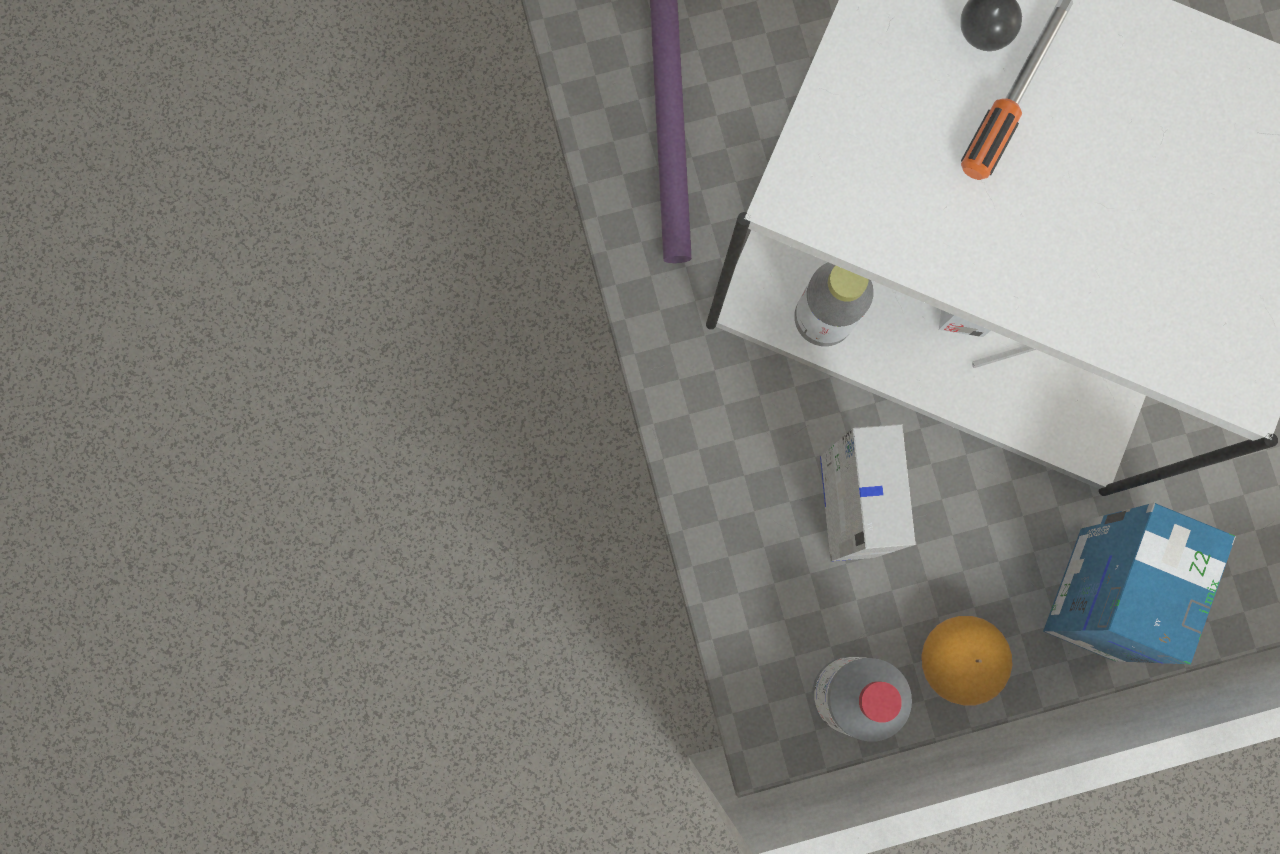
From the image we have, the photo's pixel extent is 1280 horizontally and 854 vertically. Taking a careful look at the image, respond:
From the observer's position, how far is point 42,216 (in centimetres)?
199.9

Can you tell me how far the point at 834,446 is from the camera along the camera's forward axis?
1163 millimetres

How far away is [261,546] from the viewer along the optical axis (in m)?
1.937

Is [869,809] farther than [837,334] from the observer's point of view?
No

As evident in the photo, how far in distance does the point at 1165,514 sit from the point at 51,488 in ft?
4.838

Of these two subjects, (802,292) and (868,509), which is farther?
(802,292)

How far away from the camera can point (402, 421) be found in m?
1.966

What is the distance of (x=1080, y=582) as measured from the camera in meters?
1.177

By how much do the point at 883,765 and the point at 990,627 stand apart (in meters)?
0.203

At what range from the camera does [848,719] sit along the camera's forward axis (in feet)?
3.610

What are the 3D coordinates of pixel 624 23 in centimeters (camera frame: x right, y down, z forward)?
(-1.4, -36.6, 130.0)

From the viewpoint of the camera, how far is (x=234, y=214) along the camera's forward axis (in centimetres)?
200.5

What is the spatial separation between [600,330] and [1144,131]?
1.106 meters

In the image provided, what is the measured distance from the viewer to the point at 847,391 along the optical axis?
125.4 cm

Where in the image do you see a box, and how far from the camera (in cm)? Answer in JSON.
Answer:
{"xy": [1140, 585], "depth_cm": 106.9}

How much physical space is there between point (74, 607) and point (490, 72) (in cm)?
93.3

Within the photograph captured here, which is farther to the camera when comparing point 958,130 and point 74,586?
point 74,586

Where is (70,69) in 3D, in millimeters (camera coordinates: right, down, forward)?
(-808, -507, 2031)
